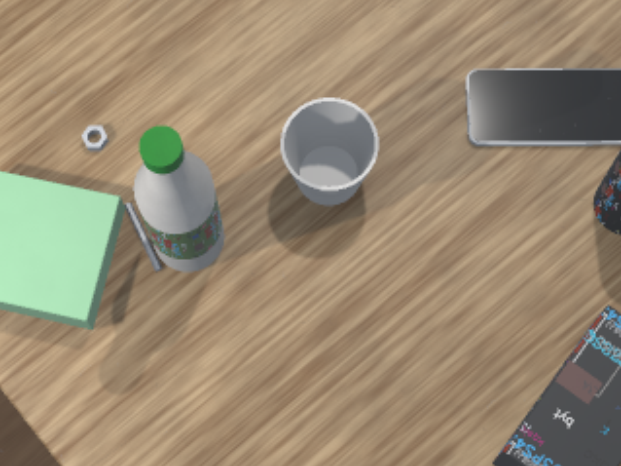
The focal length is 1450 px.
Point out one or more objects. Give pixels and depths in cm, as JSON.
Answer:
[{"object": "cup", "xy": [329, 149], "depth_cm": 122.8}, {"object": "box", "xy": [590, 414], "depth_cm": 109.5}, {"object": "bottle", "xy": [178, 201], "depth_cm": 104.8}]

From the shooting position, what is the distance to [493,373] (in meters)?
1.18

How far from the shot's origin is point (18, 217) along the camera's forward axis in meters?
1.18

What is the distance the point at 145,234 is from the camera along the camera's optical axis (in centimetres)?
120.7

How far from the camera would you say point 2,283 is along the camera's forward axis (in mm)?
1164

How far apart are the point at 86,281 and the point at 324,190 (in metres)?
0.21

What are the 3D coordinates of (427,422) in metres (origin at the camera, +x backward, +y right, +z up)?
(-1.168, 0.093, -0.150)

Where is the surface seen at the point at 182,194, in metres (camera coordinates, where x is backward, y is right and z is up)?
(-1.043, -0.093, 0.028)

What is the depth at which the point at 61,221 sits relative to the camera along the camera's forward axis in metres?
1.18

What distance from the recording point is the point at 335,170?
4.010 ft

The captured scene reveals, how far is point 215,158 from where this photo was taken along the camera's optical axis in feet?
4.04

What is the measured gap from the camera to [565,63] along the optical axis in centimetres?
125.2
